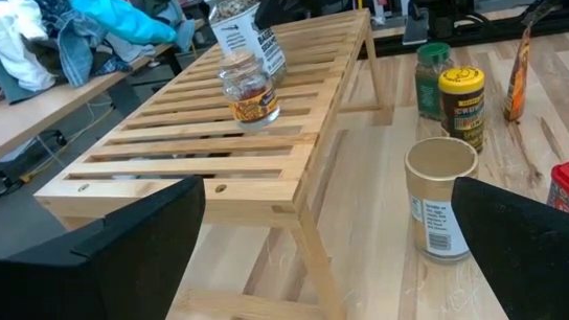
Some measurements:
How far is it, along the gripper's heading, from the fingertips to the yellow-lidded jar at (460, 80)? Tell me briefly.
Approximately 10.9 inches.
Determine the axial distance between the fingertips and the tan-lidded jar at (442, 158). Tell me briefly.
7.7 inches.
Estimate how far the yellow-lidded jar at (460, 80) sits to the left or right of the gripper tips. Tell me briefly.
Close to 6.7 inches right.
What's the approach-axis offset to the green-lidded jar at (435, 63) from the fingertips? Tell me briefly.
That'd be 14.6 inches.
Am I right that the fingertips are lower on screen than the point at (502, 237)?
No.
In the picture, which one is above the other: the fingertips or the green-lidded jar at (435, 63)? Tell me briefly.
In the picture, the green-lidded jar at (435, 63) is above the fingertips.
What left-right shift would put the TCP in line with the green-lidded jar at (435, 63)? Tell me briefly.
About 7.0 inches right, I think.
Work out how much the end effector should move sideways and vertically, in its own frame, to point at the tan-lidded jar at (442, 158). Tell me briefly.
You'd move 5.0 inches right and 2.8 inches down.
